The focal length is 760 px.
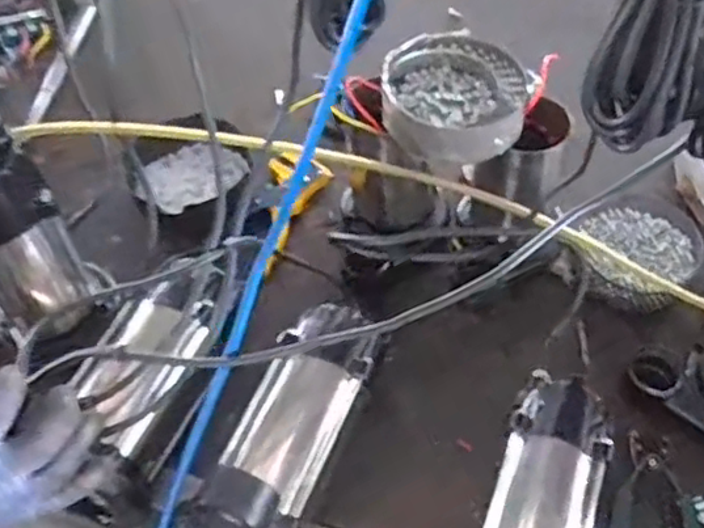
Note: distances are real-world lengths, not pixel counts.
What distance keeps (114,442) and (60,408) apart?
8.0 centimetres

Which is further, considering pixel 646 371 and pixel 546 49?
pixel 546 49

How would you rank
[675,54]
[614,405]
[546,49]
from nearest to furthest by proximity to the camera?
[675,54]
[614,405]
[546,49]

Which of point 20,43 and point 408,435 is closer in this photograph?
point 408,435

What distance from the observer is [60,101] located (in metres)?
1.024

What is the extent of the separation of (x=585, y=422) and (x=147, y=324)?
400mm

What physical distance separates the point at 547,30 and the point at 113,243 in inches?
28.04

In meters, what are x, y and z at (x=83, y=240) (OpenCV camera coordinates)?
(-0.292, -0.026, 0.862)

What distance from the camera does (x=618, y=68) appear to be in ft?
1.544

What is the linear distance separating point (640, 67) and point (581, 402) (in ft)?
0.985

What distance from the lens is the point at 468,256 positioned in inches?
30.39

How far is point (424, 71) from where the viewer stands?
2.433ft

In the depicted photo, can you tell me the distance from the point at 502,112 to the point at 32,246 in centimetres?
42.8

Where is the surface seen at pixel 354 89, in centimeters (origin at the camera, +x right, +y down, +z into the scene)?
(0.3, -16.7, 73.4)

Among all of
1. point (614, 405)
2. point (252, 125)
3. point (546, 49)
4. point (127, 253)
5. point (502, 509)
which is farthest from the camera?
point (546, 49)

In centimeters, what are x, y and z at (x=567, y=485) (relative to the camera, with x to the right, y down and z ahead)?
(17.4, 18.0, 60.1)

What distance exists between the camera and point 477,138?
26.82 inches

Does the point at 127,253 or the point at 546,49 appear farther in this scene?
the point at 546,49

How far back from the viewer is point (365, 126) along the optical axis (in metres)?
0.736

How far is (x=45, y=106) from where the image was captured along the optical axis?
1.017 meters

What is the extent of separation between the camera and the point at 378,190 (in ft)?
2.682

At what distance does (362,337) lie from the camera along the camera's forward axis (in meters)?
0.669

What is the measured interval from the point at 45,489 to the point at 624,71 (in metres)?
0.494
